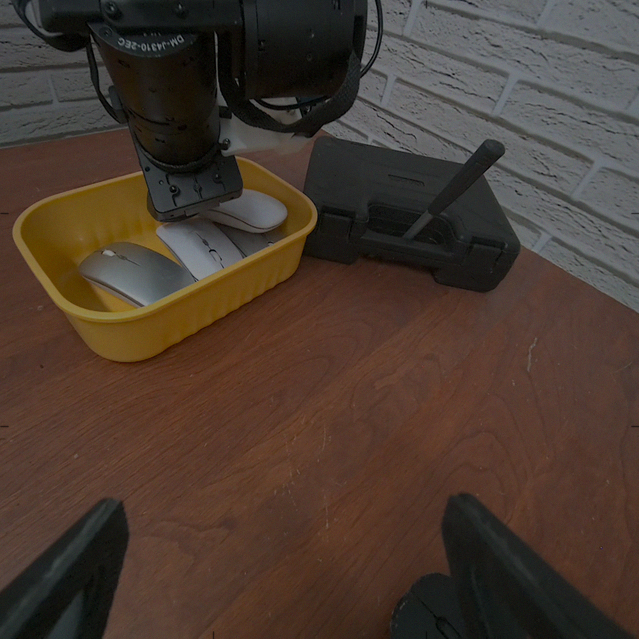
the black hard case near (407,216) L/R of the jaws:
Right
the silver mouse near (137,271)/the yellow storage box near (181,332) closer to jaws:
The yellow storage box
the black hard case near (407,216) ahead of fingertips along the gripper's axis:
13 inches
